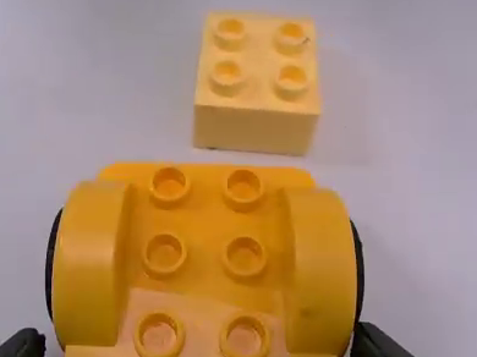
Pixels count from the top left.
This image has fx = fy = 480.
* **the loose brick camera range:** 0.125 m
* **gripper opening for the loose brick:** 0.032 m
